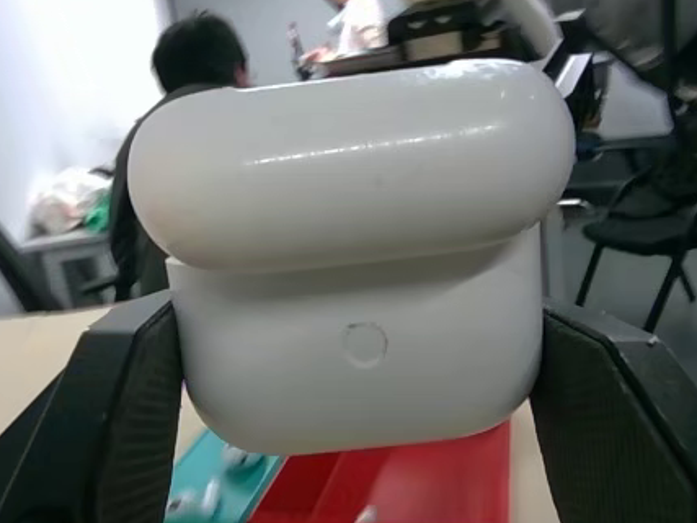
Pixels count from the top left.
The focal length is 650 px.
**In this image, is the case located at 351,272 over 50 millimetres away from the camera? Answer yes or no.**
yes

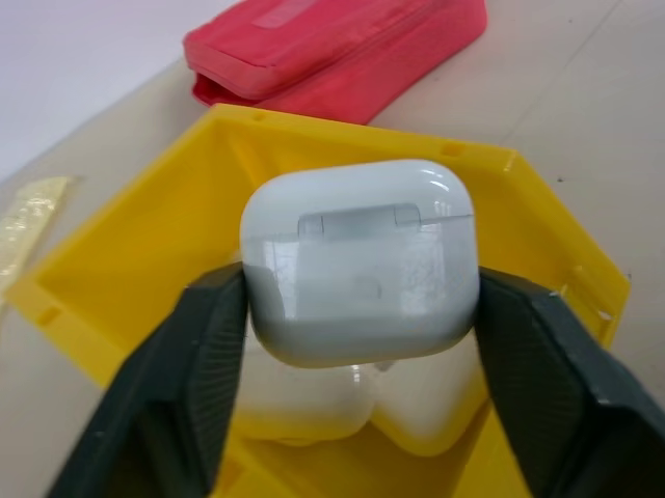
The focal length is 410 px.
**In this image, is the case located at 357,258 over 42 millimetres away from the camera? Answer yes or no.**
yes

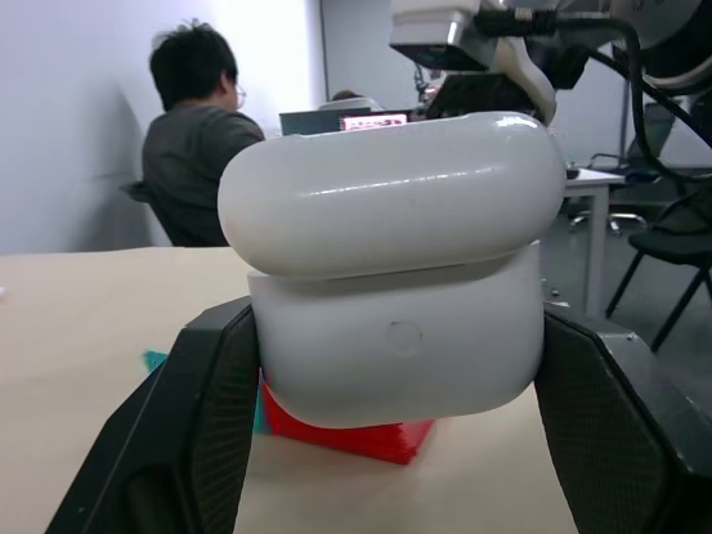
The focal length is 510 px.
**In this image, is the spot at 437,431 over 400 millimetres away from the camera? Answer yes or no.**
no

